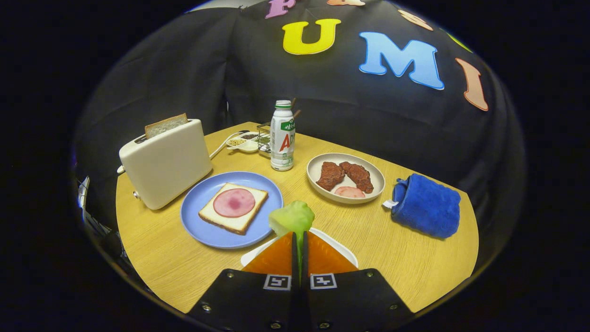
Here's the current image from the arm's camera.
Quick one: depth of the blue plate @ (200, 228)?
21.3 centimetres.
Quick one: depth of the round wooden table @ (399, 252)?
17.8 centimetres.
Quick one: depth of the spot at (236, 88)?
78.6 centimetres.
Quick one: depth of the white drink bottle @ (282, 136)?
36.6 centimetres.
